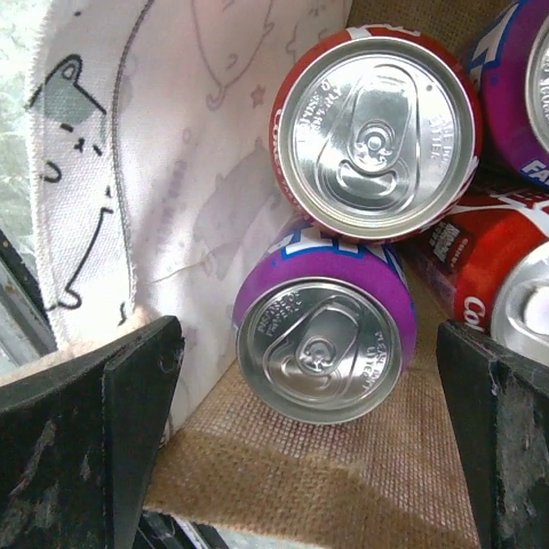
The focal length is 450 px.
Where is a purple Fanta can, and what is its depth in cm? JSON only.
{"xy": [326, 320], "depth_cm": 14.1}
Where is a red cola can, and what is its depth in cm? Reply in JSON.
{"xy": [375, 143], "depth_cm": 12.3}
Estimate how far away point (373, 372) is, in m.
0.146
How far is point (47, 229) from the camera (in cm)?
11.1
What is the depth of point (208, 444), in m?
0.142
